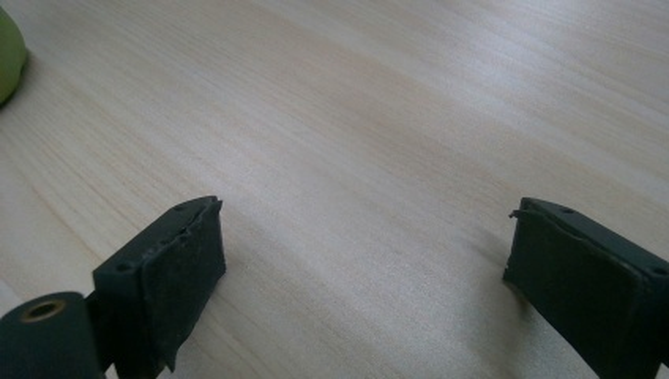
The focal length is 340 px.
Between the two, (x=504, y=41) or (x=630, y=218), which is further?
(x=504, y=41)

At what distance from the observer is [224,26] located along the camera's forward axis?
6.05 inches

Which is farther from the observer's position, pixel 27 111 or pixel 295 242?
pixel 27 111

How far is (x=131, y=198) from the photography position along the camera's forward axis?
11.3 cm

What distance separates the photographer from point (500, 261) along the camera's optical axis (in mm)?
103

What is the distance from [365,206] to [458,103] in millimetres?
58

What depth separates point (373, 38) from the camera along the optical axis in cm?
15.0

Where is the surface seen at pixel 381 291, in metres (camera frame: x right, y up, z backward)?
(0.014, -0.029, -0.099)

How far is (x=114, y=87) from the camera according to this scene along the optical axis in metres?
0.136

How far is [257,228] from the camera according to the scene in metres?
0.108

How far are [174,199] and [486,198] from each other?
103mm

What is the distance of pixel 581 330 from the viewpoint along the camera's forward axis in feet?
0.210

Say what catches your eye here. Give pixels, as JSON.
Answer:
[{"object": "green bottle", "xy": [8, 54]}]

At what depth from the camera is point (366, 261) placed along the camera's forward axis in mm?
103

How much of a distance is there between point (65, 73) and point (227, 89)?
0.225 ft

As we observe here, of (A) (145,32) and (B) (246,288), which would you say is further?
(A) (145,32)

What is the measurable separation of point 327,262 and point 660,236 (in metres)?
0.105

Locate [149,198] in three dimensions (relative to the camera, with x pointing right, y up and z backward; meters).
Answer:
(-0.061, -0.003, -0.113)
